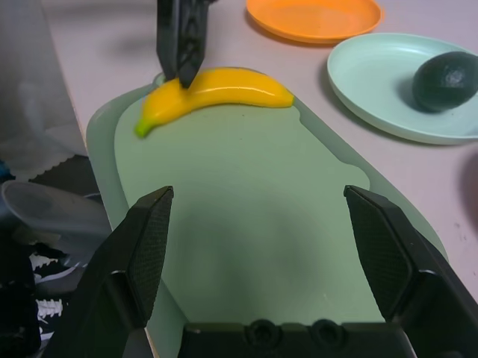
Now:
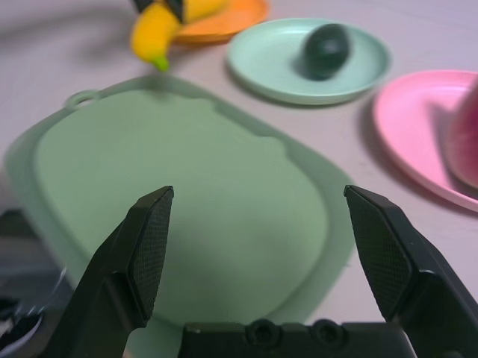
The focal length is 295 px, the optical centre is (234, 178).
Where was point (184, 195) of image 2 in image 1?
[246, 205]
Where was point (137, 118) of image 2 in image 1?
[218, 110]
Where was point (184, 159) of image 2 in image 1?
[255, 165]
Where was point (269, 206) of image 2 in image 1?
[335, 244]
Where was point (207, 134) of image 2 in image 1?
[285, 144]
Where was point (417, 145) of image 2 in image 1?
out of view
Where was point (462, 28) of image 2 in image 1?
out of view
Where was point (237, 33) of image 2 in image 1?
[343, 39]
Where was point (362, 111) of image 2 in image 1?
[469, 162]
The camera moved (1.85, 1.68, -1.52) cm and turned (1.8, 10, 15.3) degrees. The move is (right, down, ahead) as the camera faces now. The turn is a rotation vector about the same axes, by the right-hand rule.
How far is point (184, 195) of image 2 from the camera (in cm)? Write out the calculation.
Same point in image 1: (246, 205)
Lens distortion: small
With the camera's turn undone = (246, 205) rotated by (-1.8, -10, -15.3) degrees = (203, 217)
Shift in y = 217 − 195 = 22 px
Pixels from centre = 217 − 178 = 39 px
Depth = (focal length × move down − pixels from centre × move ahead) ÷ shift = (295 × 1.68 − 39 × (-1.52)) ÷ 22 = (495.6 − (-59.28)) ÷ 22 = 554.88 ÷ 22 = 25.2 cm
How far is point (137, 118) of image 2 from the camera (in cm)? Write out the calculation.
Same point in image 1: (218, 110)
Lens distortion: small
With the camera's turn undone = (218, 110) rotated by (-1.8, -10, -15.3) degrees = (149, 131)
Shift in y = 131 − 118 = 13 px
Pixels from centre = 131 − 178 = -47 px
Depth = (focal length × move down − pixels from centre × move ahead) ÷ shift = (295 × 1.68 − (-47) × (-1.52)) ÷ 13 = (495.6 − 71.44) ÷ 13 = 424.16 ÷ 13 = 32.6 cm
